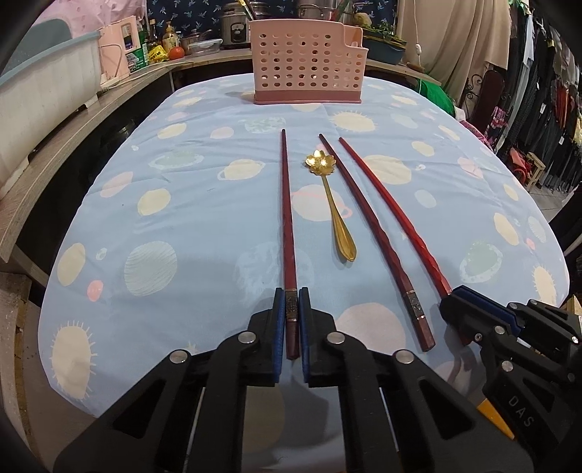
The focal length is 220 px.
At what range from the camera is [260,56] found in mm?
250

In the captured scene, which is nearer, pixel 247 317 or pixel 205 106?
pixel 247 317

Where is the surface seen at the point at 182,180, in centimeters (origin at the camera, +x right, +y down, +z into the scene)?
(-10.5, -5.3, 19.3)

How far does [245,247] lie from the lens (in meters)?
0.150

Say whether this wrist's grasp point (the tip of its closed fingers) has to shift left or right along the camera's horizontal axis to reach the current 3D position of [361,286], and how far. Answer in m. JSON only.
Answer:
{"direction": "right", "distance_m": 0.044}

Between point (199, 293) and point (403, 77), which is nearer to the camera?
point (199, 293)

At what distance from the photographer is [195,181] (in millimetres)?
192

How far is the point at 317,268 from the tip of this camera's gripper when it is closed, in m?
0.024

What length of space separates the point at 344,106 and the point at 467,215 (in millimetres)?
246

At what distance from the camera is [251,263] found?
0.468 ft

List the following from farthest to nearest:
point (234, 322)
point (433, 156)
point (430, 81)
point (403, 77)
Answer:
1. point (403, 77)
2. point (430, 81)
3. point (433, 156)
4. point (234, 322)

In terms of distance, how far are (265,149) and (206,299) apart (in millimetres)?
163

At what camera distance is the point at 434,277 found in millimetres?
133

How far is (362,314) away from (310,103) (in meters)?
0.314

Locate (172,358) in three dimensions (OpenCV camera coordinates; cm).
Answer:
(-4.2, 4.4, 6.3)

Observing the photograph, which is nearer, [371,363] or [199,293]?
[371,363]

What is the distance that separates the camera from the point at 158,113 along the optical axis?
323 millimetres

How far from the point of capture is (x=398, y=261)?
140 millimetres

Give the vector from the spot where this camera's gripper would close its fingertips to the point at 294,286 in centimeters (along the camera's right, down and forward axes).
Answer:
(0.2, -0.4, 0.2)

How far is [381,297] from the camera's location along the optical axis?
12.9cm

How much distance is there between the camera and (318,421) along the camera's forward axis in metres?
0.085

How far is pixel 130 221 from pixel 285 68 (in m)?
0.294

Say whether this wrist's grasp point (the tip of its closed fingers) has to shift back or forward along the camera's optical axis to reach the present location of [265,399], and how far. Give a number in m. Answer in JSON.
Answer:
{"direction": "back", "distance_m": 0.037}

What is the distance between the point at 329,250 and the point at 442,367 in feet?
0.367

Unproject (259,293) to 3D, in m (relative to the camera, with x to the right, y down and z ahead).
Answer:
(-0.020, 0.035, 0.130)

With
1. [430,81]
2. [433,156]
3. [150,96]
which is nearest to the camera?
[433,156]

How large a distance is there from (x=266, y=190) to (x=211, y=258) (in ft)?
0.243
